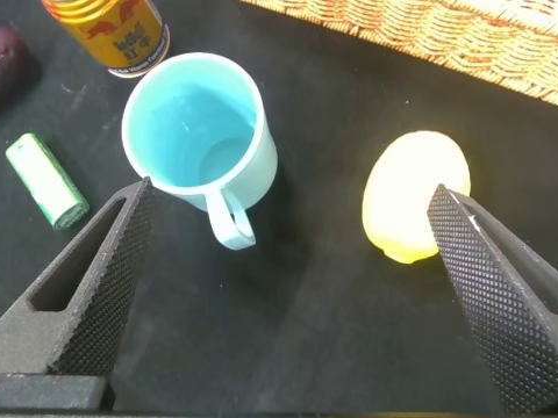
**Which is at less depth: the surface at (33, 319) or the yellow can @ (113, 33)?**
That's the surface at (33, 319).

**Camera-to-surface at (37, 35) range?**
Its depth is about 0.337 metres.

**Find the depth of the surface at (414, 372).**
0.246 metres, roughly.

